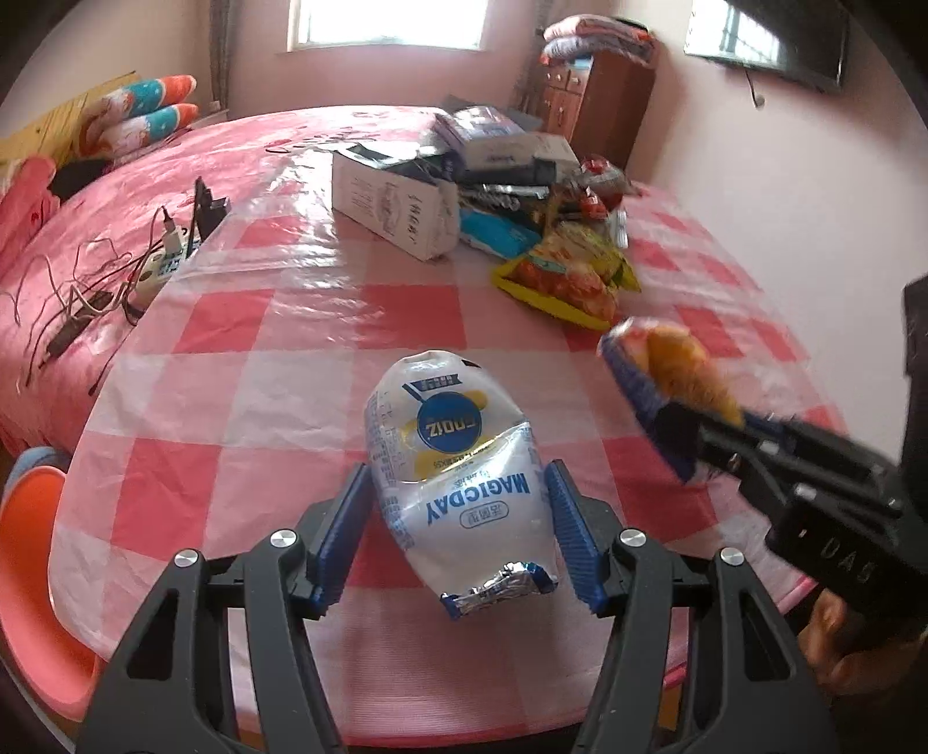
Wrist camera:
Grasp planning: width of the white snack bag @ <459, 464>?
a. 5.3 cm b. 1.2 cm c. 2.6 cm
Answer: a. 5.3 cm
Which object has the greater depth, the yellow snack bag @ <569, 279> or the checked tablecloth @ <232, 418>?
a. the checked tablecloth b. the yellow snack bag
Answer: b. the yellow snack bag
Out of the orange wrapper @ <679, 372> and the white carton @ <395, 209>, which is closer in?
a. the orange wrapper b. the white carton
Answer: a. the orange wrapper
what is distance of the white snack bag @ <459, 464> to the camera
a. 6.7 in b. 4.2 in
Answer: b. 4.2 in
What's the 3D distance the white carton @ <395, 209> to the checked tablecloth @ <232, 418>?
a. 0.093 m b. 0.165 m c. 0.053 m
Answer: b. 0.165 m
